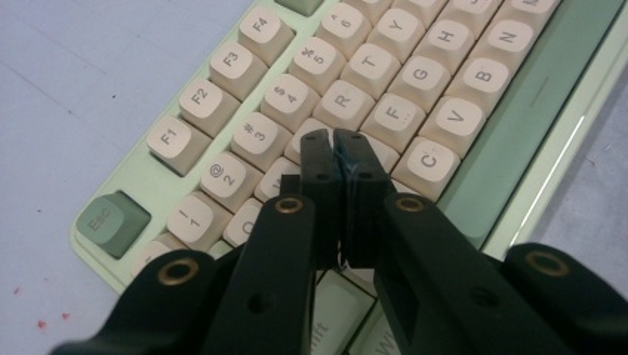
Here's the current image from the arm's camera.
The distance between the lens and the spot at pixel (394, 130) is 11.2 cm.
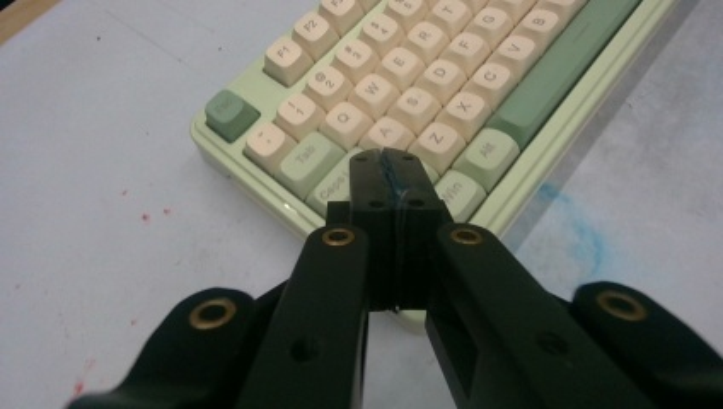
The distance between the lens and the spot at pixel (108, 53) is 25.8 cm.
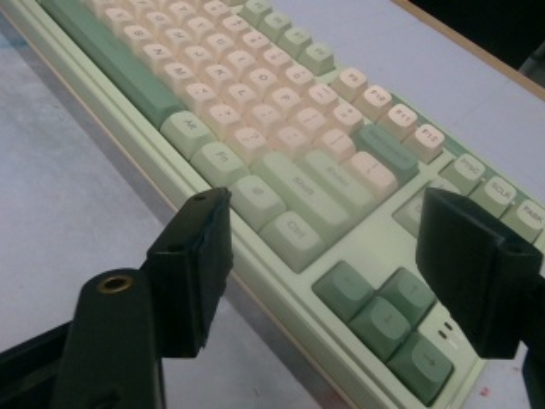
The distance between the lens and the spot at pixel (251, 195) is 15.5 cm.
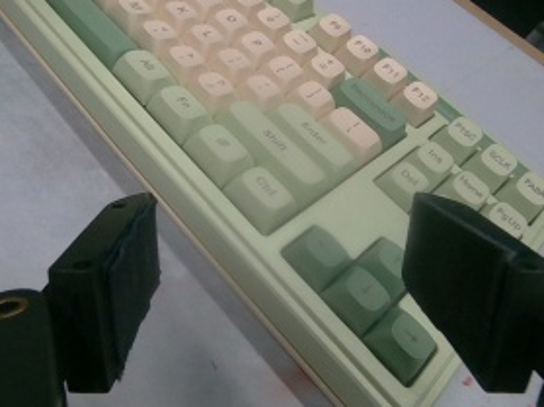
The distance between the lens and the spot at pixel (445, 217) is 8.8 cm.
